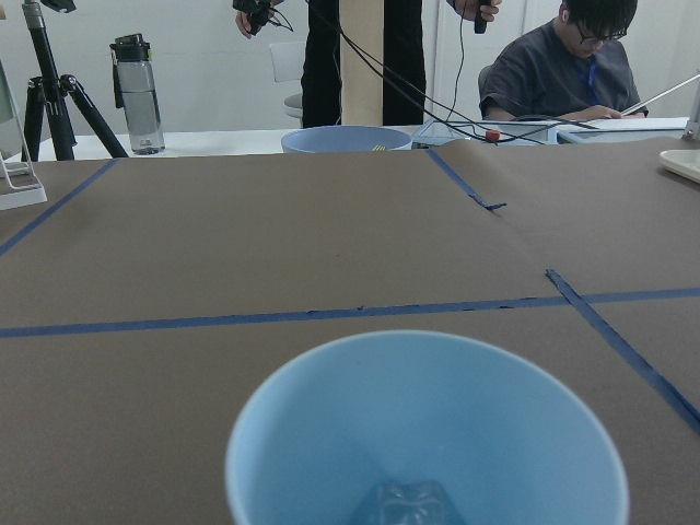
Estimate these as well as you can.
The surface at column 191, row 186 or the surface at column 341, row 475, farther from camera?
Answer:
surface at column 191, row 186
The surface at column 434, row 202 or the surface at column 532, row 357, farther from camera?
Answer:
surface at column 434, row 202
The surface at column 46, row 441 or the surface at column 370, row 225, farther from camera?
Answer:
surface at column 370, row 225
